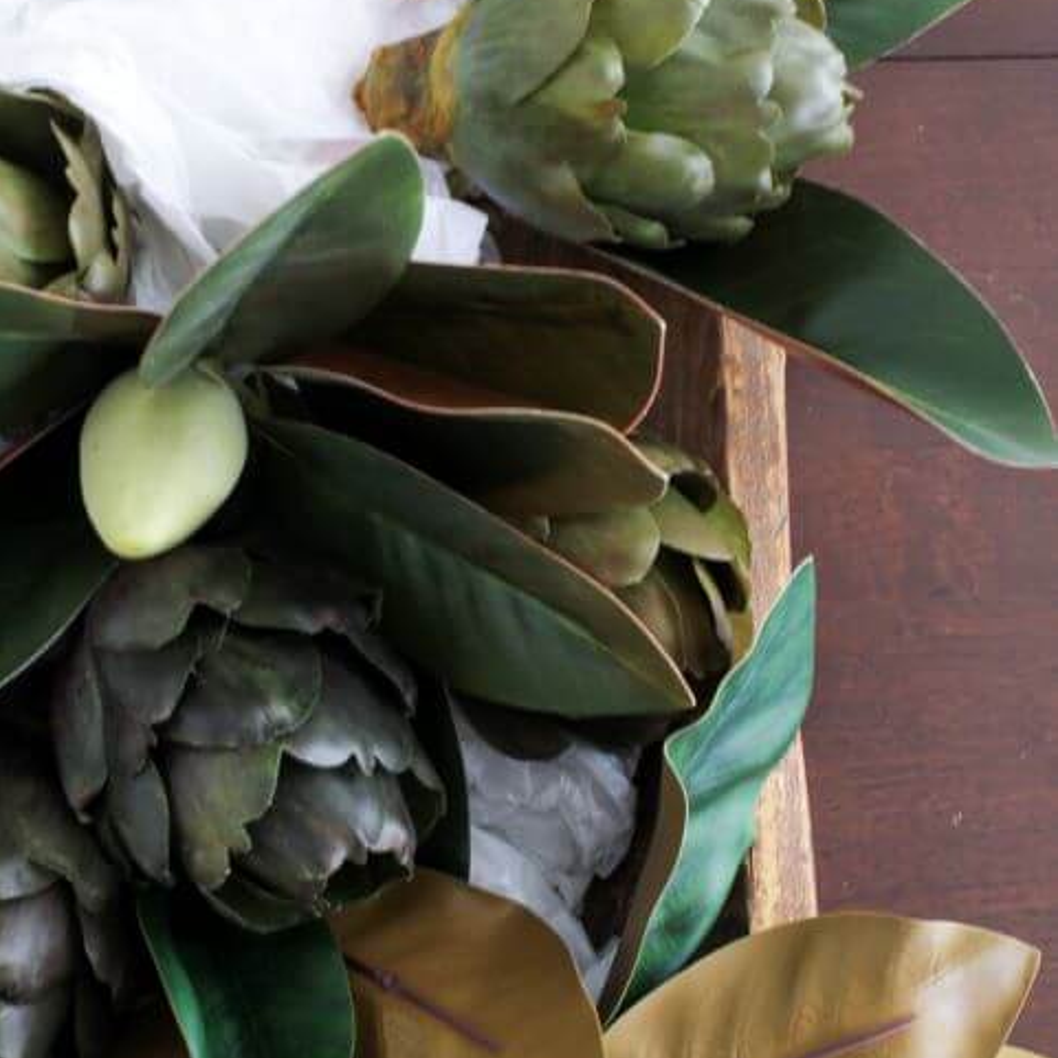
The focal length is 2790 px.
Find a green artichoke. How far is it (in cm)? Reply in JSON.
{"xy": [627, 78], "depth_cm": 69.7}
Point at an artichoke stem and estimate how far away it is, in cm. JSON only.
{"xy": [414, 89], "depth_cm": 77.7}
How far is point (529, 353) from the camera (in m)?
0.69
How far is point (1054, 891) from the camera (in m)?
0.93
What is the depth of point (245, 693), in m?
0.66
